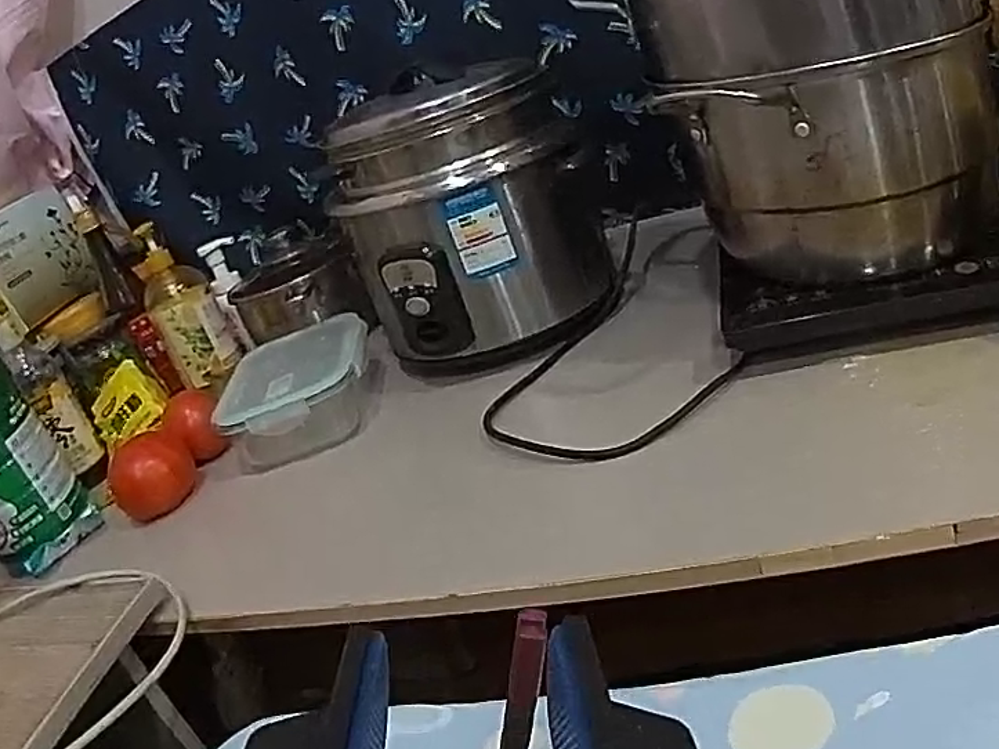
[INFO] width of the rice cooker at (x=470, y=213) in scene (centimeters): 23.8
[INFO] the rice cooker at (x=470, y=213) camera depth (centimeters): 72.4
